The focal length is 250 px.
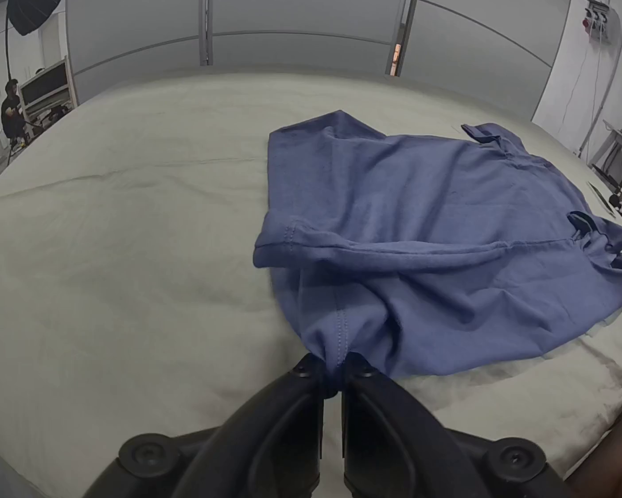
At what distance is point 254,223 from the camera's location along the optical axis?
0.678 feet

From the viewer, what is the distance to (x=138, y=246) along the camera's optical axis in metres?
0.182

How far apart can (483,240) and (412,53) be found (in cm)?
139.1

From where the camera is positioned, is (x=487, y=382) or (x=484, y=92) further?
(x=484, y=92)

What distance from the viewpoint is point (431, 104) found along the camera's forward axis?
0.530 metres

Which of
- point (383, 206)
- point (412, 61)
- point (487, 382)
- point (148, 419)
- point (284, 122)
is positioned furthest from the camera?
point (412, 61)

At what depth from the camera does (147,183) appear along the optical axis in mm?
234

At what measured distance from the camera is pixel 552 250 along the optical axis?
7.68 inches

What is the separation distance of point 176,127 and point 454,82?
5.103 ft

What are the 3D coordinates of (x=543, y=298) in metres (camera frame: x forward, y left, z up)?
(0.156, -0.205, -0.045)

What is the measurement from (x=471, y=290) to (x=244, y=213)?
0.196 metres

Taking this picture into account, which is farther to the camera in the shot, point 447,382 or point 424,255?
point 424,255

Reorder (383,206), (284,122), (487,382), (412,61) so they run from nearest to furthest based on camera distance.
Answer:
(487,382), (383,206), (284,122), (412,61)

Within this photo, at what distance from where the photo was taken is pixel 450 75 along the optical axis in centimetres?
109.1

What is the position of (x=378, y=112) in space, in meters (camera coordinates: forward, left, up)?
(0.414, -0.122, 0.256)

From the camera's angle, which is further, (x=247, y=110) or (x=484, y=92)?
(x=484, y=92)

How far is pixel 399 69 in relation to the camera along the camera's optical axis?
109.8 centimetres

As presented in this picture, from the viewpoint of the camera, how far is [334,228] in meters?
0.190

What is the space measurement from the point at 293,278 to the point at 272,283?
15mm

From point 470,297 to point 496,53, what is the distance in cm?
176.3

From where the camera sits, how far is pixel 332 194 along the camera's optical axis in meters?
0.215

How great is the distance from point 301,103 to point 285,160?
22.3 cm

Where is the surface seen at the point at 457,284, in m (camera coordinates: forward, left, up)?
(0.166, -0.109, -0.027)
